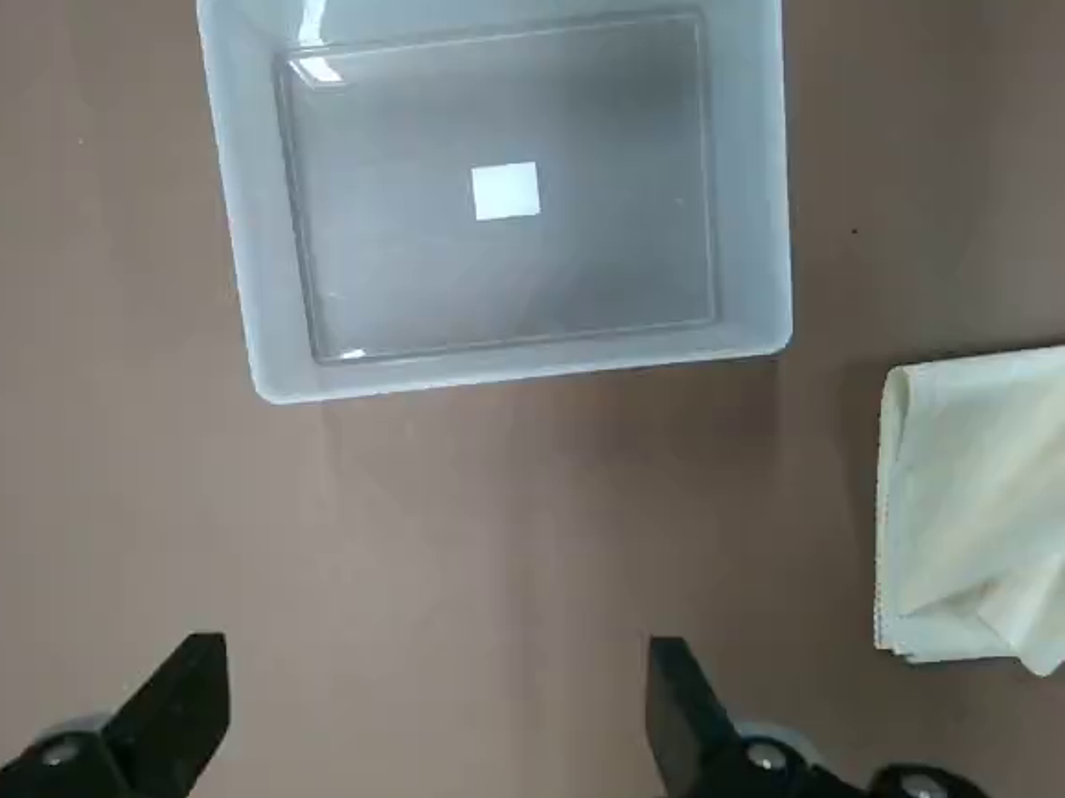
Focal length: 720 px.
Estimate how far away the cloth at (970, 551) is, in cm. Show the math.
Physical size ≈ 23.0 cm
Edges: (970, 359), (970, 657)
Size in the image = 657 − 359 = 298 px
Distance from the camera = focal length × physical size / size in the image = 720 × 23.0 / 298 = 55.6 cm
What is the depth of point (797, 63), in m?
0.491
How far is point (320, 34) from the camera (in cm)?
46.9
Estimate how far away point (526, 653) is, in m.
0.565
